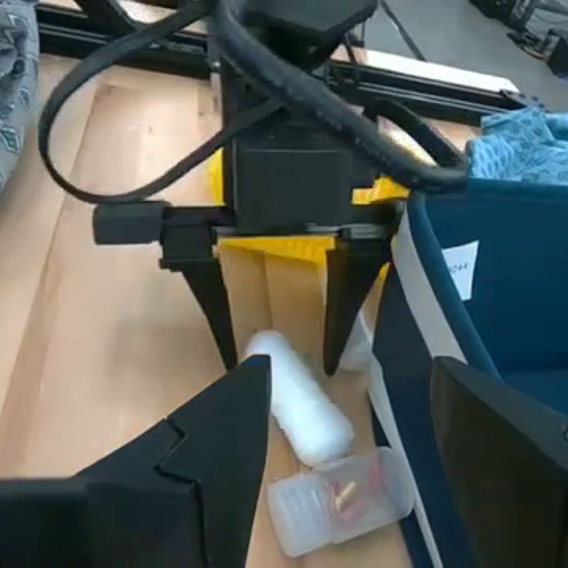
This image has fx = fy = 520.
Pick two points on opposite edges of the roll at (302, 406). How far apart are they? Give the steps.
Real size: about 8.5 cm
Edge pixels: (256, 333), (336, 460)
Size in pixels = sqrt((336 - 256)^2 + (460 - 333)^2) = 150 px
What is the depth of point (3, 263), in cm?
30.1
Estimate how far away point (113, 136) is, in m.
0.418
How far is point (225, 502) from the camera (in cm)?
6.8
